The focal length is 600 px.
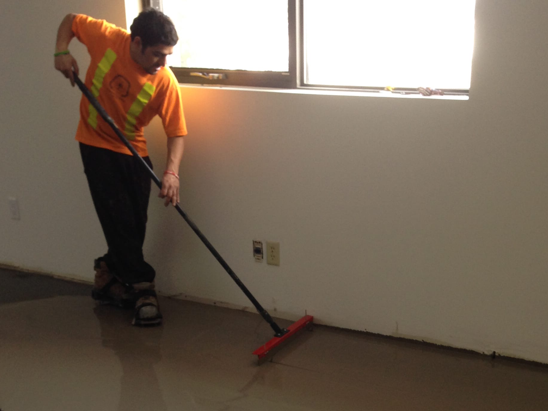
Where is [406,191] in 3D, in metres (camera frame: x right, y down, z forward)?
(0.49, -0.05, 2.18)

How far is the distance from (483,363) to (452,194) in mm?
623

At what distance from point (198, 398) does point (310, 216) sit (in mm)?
831

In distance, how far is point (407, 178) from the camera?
2.17 metres

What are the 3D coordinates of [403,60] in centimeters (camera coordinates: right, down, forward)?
(48, -54, 220)

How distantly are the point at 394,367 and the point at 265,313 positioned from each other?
21.5 inches

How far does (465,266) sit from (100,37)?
1.64 m

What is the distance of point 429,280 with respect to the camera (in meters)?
2.22

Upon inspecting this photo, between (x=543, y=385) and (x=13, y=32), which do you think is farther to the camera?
(x=13, y=32)

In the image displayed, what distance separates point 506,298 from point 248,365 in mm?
959

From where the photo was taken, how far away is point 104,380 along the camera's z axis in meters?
2.11

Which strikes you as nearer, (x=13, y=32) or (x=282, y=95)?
(x=282, y=95)

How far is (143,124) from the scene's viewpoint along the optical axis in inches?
97.7

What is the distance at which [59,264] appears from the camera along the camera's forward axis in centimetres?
314

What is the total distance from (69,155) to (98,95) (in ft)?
2.10

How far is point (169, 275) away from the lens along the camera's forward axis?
2.83 meters

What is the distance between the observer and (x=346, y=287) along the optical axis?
94.5 inches

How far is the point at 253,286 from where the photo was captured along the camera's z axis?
2.62 metres

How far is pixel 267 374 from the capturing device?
211cm

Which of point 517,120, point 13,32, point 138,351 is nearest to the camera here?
point 517,120

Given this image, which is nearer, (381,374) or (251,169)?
(381,374)

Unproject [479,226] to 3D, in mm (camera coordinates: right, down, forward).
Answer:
(727, 75, 2080)

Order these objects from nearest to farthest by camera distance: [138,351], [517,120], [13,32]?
[517,120] → [138,351] → [13,32]
